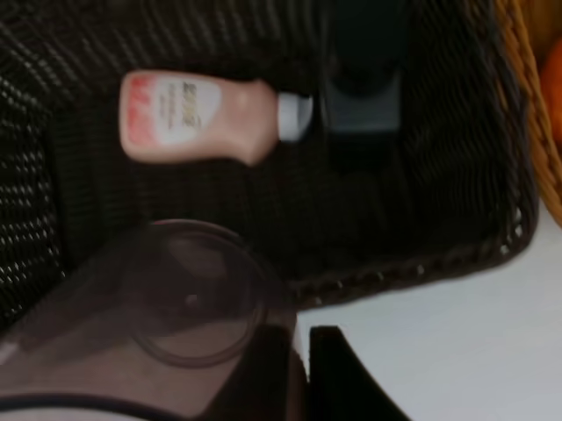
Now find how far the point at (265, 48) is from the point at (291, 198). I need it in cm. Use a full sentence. From the point at (291, 198) to the point at (265, 48) it is 9.6 cm.
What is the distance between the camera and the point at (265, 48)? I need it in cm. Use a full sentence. The depth of the point at (265, 48) is 33.5 cm.
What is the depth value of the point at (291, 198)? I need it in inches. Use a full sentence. The point at (291, 198) is at a depth of 13.0 in.
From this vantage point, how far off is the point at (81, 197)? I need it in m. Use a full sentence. The estimated depth of the point at (81, 197) from the camera is 0.334 m.
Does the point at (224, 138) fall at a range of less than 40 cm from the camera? Yes.
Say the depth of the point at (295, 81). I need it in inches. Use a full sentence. From where the picture was taken, the point at (295, 81) is about 13.3 in away.
